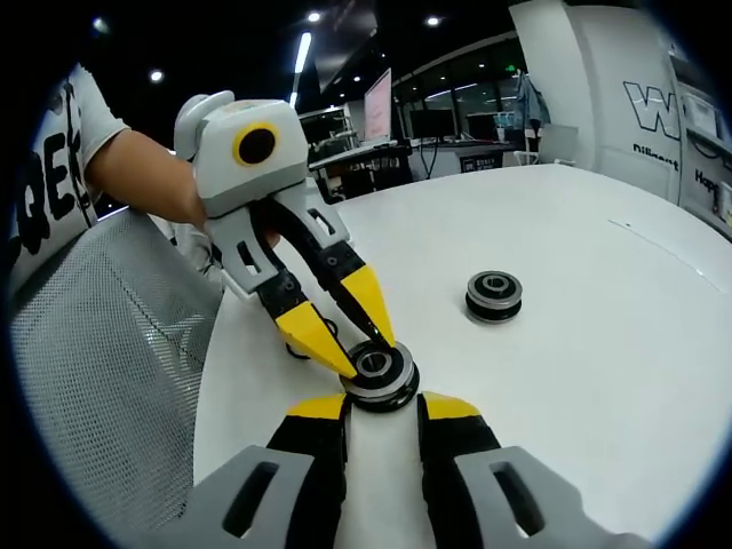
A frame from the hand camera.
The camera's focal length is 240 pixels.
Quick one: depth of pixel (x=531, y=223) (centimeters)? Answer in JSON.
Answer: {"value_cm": 27.8}
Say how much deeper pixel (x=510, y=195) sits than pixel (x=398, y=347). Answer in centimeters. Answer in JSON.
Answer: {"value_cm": 26.4}
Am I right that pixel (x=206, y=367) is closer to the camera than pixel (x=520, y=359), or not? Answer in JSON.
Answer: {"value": false}
